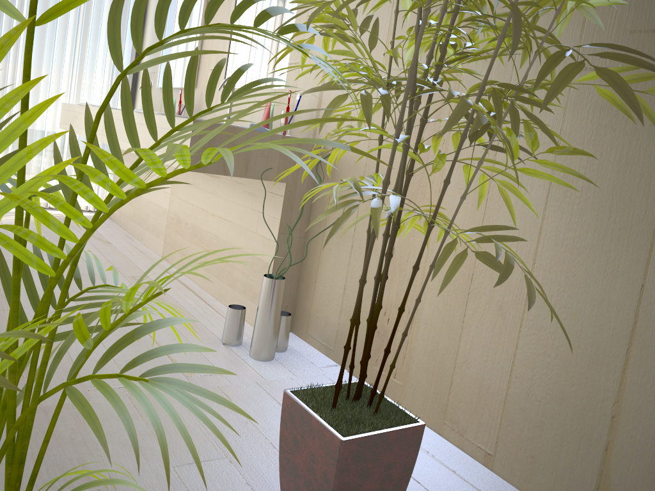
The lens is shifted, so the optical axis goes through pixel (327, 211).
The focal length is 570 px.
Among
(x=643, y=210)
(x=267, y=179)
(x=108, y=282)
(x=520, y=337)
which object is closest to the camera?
(x=643, y=210)

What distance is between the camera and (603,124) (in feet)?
4.24

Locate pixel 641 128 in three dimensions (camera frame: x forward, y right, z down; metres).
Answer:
(1.22, 0.68, -0.18)

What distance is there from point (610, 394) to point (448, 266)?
542 mm

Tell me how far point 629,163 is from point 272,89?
1668 millimetres

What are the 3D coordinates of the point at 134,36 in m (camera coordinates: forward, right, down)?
(0.69, -0.23, -0.21)

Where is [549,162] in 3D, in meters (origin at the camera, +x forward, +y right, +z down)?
(0.87, 0.34, -0.08)

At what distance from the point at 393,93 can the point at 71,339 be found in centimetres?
142

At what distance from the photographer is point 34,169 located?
3.91 m

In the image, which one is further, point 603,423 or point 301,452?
point 603,423

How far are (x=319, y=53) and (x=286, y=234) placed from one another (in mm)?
739

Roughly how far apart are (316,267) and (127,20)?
280cm

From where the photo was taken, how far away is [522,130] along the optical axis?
1469 mm

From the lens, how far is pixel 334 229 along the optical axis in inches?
33.2

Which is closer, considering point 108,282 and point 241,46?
point 108,282

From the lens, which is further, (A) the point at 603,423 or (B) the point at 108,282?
(B) the point at 108,282

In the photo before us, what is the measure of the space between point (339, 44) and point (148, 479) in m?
1.60

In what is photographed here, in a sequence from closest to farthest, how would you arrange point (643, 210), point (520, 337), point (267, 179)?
point (643, 210), point (520, 337), point (267, 179)

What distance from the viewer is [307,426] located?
1.04m

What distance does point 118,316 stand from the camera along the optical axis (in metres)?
2.15

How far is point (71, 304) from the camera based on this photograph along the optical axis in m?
2.19

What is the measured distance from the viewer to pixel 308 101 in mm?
2314

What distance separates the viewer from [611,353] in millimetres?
1241
